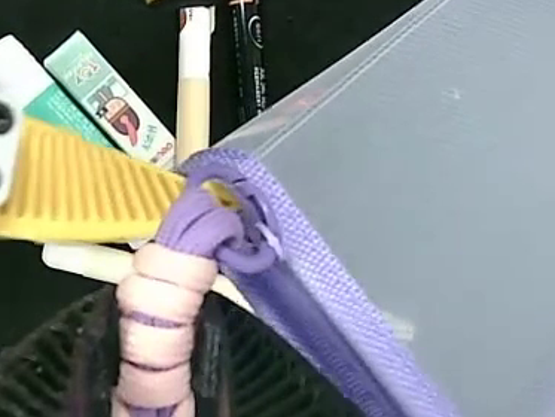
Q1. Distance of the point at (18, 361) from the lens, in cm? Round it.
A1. approximately 9 cm

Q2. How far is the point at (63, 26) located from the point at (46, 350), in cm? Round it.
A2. approximately 17 cm

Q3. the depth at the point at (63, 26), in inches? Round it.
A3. approximately 9 in

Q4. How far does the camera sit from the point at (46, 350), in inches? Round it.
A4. approximately 3 in

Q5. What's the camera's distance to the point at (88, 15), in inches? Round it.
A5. approximately 9 in

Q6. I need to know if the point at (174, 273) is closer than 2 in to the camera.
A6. no

